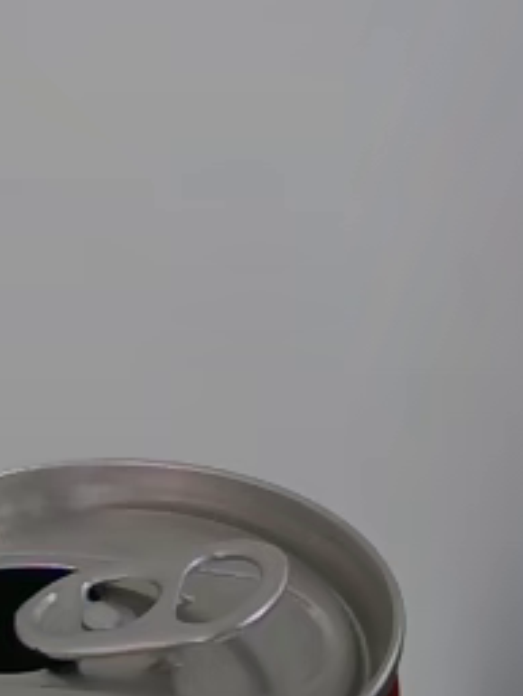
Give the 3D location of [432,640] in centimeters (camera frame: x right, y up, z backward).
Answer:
(10.0, -17.4, -64.3)

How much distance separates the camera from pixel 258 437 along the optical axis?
43.4cm

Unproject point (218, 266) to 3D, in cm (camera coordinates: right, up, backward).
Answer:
(-1.7, 3.0, -40.1)

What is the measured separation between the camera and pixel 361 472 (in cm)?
53.0

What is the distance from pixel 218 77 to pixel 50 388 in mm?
143

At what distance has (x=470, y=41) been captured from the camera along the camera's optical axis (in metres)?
0.63

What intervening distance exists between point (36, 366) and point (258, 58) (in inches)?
6.78

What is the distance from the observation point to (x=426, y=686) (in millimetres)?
638

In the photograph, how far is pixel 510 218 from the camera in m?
0.72

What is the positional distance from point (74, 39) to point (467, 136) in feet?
1.19

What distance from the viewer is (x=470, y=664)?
709mm

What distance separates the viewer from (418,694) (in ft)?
2.08

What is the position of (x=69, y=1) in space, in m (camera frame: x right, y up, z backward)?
(-0.058, 0.104, -0.317)

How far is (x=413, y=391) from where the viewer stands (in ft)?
1.91

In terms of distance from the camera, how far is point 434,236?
0.60 m

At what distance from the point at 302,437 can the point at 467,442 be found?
229 mm

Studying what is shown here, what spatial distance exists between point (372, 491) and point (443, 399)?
0.11m
